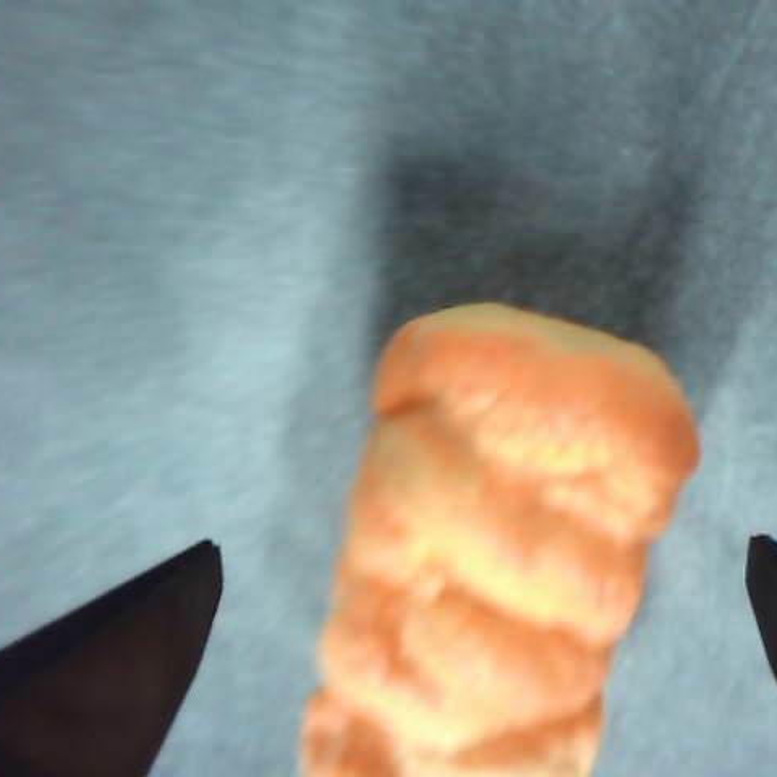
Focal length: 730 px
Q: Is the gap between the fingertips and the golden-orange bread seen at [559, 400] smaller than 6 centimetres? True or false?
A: true
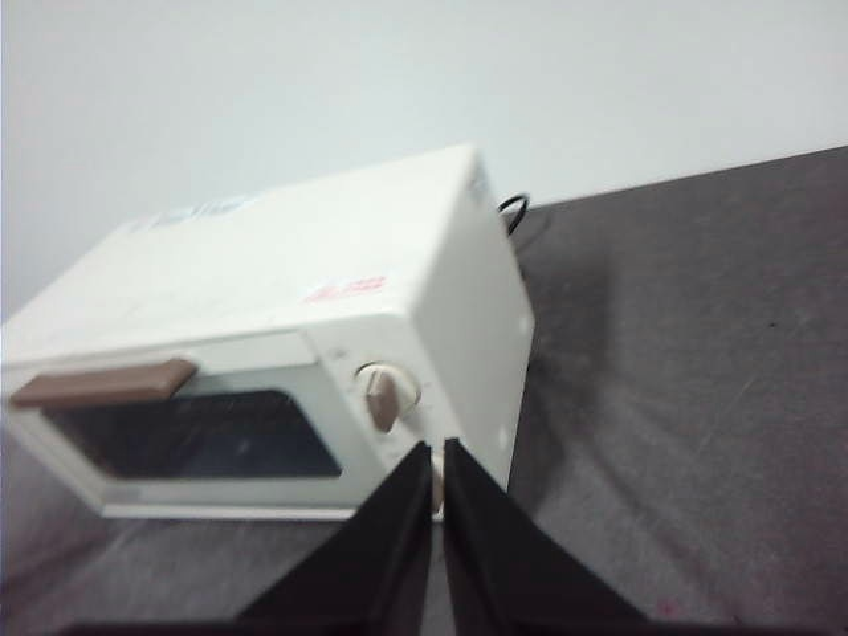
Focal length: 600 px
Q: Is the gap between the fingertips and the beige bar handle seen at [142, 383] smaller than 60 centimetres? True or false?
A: true
